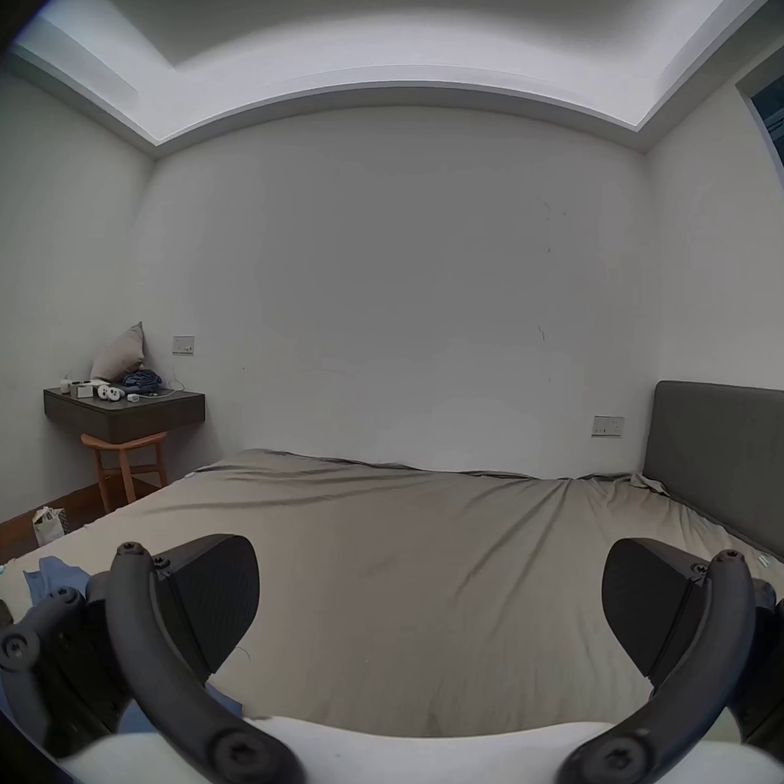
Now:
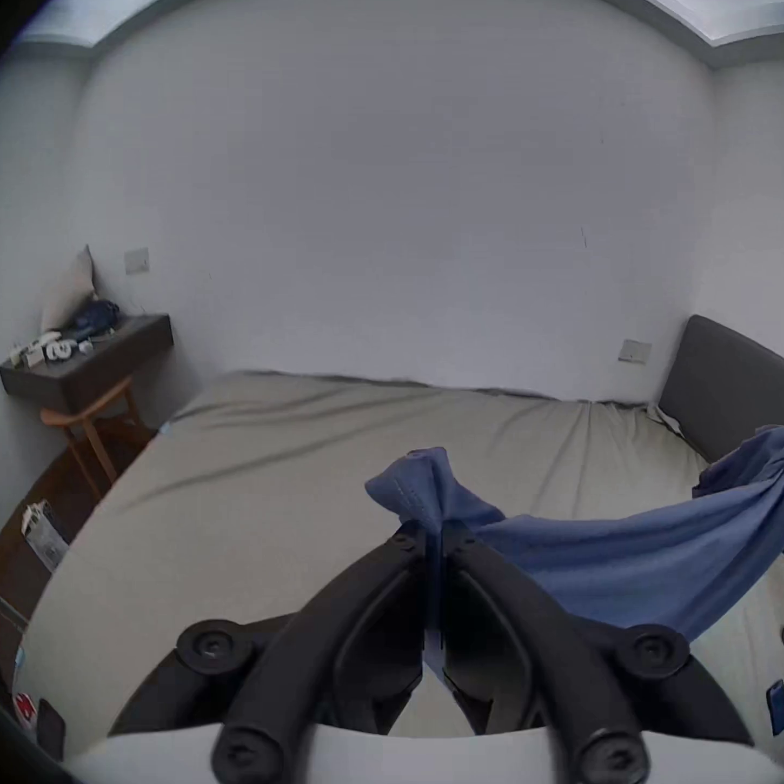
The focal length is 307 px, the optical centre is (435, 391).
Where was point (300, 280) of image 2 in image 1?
[313, 377]
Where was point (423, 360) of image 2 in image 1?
[412, 447]
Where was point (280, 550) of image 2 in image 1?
[266, 556]
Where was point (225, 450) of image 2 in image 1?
[237, 494]
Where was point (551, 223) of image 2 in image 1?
[510, 324]
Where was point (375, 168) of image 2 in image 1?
[371, 290]
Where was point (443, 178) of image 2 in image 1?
[422, 296]
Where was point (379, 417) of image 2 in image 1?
[369, 487]
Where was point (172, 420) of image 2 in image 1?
[194, 471]
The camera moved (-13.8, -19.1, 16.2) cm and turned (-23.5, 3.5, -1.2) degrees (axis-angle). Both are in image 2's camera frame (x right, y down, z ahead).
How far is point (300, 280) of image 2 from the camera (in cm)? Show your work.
In image 1: (313, 377)
Lens distortion: too large to triangulate
Estimated depth ≈ 96.4 cm
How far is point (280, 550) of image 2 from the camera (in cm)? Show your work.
In image 1: (266, 556)
Lens distortion: too large to triangulate
Estimated depth ≈ 49.9 cm
